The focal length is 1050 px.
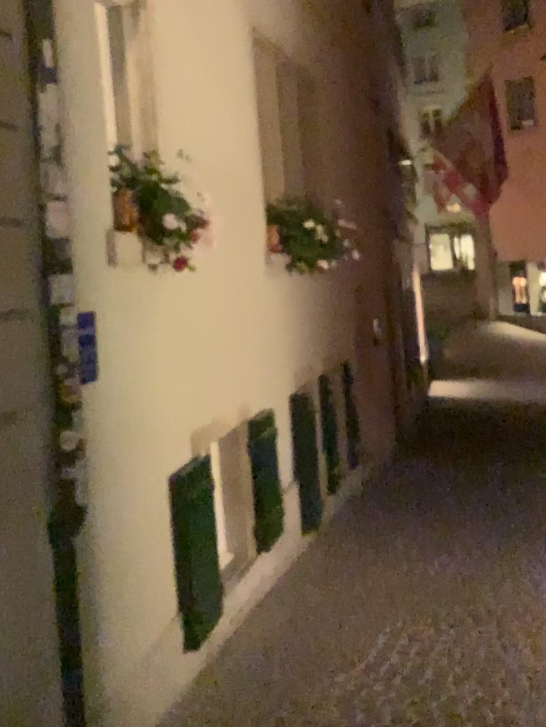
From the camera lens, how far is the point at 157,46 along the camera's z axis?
15.7 ft

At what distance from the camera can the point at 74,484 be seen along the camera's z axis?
150 inches

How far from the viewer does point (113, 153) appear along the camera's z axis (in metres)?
4.39

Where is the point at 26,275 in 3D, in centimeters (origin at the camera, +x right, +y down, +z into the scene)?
(-83, -30, 348)

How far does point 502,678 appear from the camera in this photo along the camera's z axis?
16.1 ft

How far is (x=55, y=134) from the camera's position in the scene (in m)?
3.95

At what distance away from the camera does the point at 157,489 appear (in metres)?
4.99

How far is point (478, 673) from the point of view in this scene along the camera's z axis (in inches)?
196

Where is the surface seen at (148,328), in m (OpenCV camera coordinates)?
(-0.58, -0.16, 4.83)

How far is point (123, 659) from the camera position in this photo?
15.1 ft

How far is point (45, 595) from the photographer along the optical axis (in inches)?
130
